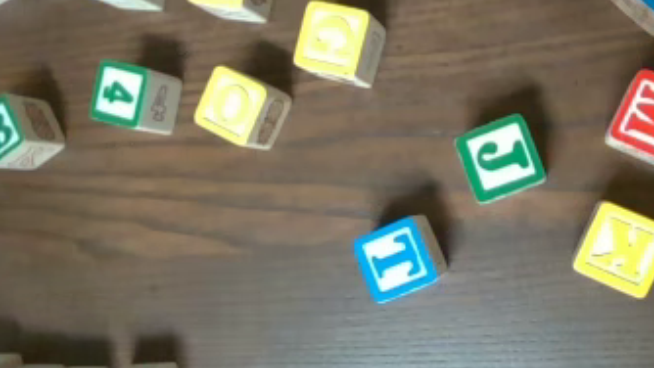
If the robot picked up the yellow-faced block @ 339,49, it would carry it to the green-framed cube @ 496,149 by moving it to the right in the frame.
For the yellow-faced block @ 339,49 versus the green-framed cube @ 496,149 in the camera frame, the vertical direction is up.
